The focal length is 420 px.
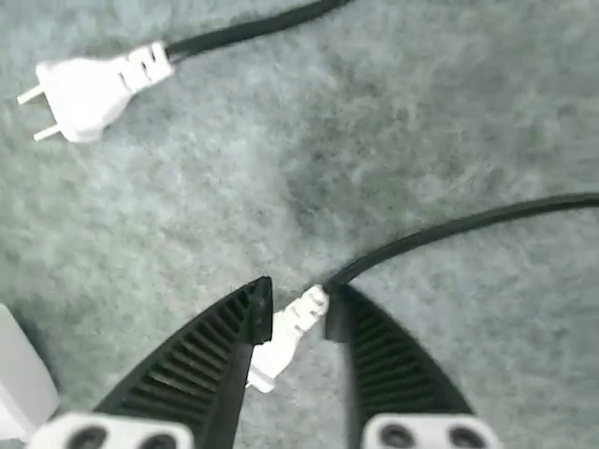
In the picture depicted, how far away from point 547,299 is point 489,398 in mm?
41

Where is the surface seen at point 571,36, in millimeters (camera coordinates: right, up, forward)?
(73, 52, 117)

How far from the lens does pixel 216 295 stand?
149mm

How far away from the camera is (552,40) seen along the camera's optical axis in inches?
4.64

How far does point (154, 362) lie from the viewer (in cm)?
9.0

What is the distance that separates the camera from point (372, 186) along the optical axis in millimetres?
134

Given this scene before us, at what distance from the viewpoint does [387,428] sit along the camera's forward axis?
0.245 ft

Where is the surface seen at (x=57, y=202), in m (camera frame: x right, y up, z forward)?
(-0.087, 0.008, 0.147)

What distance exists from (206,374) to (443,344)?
0.288ft

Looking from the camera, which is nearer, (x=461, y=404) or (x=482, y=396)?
(x=461, y=404)

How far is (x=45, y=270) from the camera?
154 mm

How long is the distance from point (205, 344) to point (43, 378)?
10.6 centimetres

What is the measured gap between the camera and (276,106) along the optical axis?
0.13m

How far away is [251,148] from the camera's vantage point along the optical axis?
0.442 feet

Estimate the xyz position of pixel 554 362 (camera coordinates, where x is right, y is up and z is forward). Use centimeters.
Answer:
(8.2, -4.6, 14.2)

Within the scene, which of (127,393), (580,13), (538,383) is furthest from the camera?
(538,383)

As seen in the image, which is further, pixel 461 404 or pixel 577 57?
pixel 577 57

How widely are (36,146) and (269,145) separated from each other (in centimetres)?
8.0

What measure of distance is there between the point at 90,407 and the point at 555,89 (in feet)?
0.65

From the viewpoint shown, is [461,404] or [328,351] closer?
[461,404]

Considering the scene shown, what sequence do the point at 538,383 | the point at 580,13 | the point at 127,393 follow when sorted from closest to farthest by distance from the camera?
the point at 127,393
the point at 580,13
the point at 538,383

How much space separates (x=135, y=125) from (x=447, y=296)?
11.6cm

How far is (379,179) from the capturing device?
0.13m
